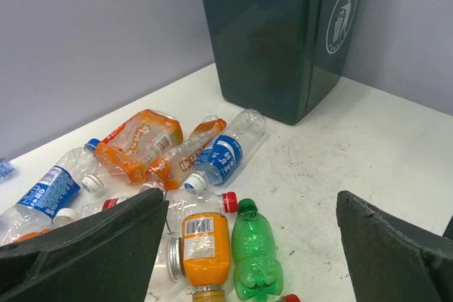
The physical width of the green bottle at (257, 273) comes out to 57 millimetres.
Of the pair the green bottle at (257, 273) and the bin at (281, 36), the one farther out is the bin.
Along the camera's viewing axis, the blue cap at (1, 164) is 530 millimetres out.
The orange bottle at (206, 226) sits 376 millimetres from the camera.
